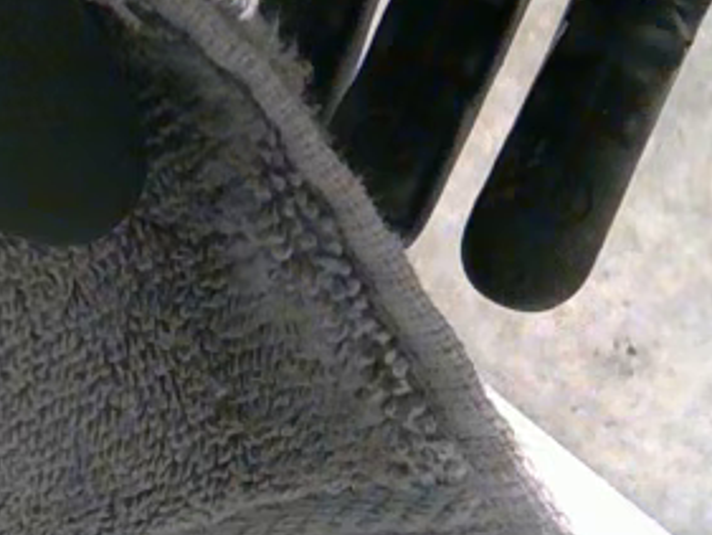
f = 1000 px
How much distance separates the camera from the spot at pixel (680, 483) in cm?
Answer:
Its depth is about 65.1 cm.
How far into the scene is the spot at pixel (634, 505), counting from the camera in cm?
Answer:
66.1 cm.
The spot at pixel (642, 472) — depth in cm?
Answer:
The depth is 66.0 cm.
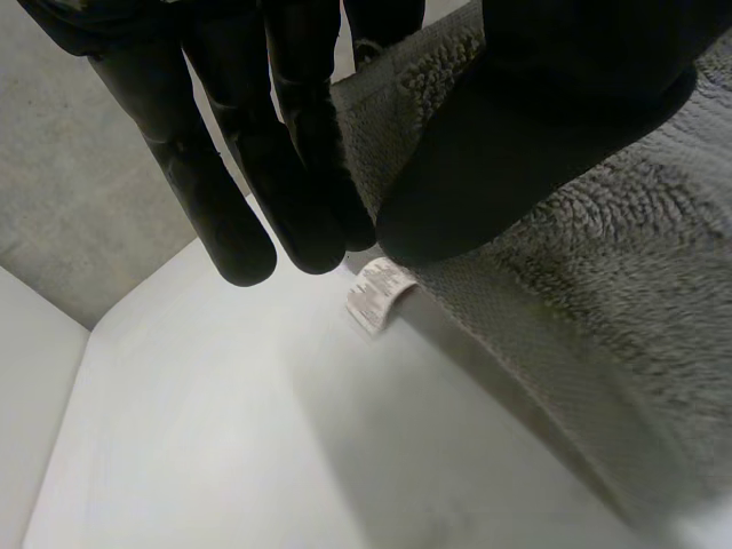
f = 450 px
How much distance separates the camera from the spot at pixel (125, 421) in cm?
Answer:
Its depth is about 36.0 cm.
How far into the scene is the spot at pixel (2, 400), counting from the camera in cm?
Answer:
41.2 cm.
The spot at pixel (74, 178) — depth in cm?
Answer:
The depth is 56.5 cm.
